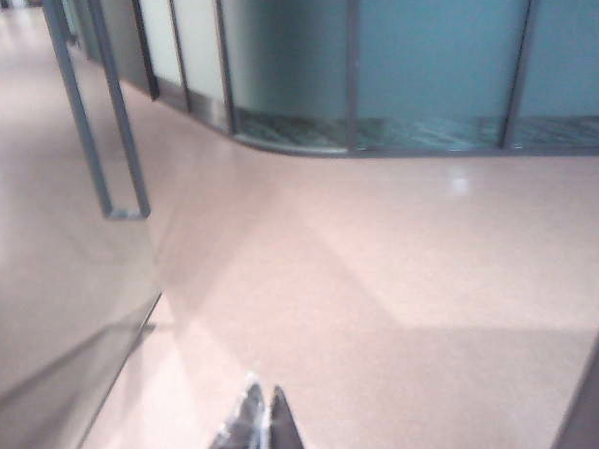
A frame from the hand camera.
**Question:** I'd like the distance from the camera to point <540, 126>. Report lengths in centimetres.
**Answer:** Point <540, 126> has a depth from the camera of 259.8 cm.

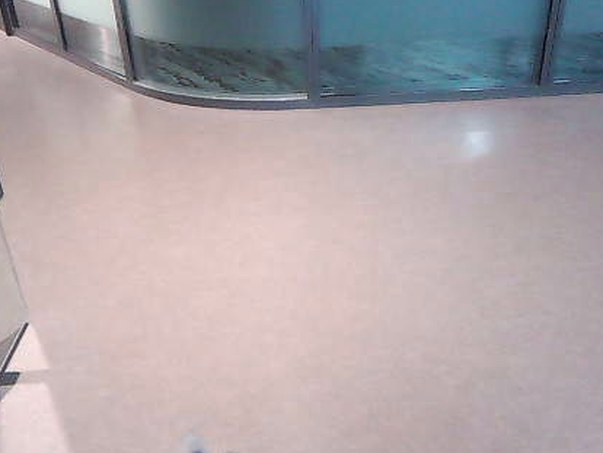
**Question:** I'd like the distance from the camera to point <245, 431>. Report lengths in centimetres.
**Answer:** Point <245, 431> has a depth from the camera of 121.2 cm.

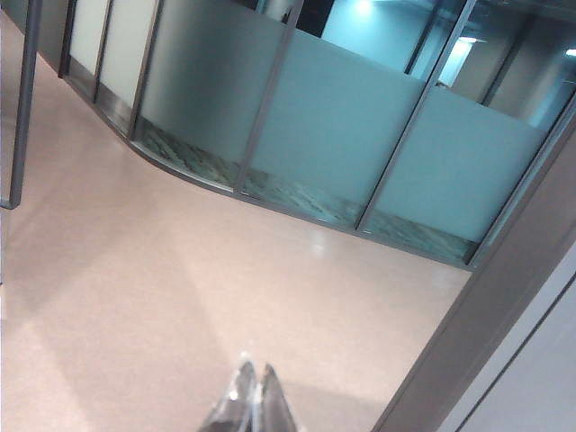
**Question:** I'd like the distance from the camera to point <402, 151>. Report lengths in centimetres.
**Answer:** Point <402, 151> has a depth from the camera of 281.2 cm.

